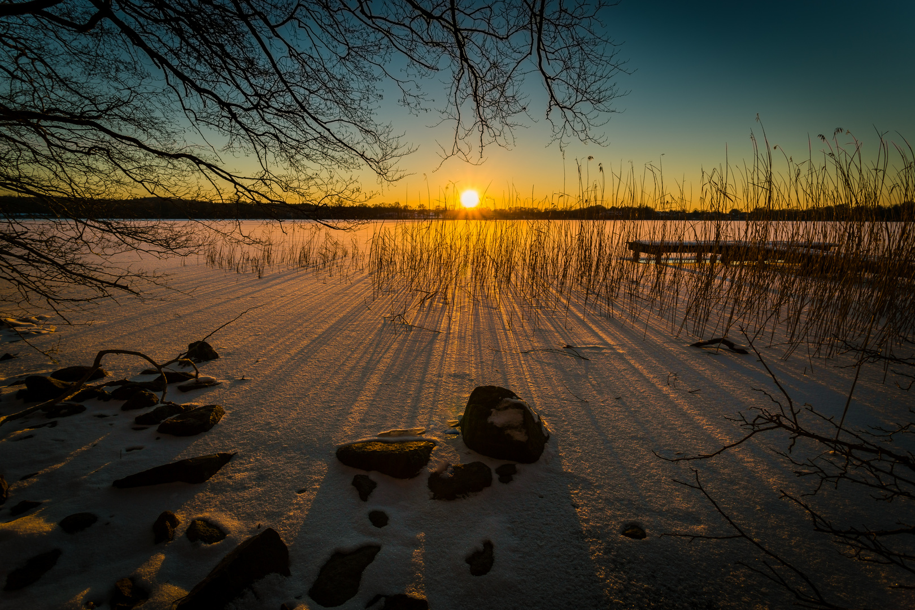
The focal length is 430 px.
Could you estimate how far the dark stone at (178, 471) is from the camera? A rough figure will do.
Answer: 1.5 metres
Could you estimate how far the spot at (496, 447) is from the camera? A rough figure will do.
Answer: 1.7 metres
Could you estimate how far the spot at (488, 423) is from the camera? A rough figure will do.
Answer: 1.7 metres
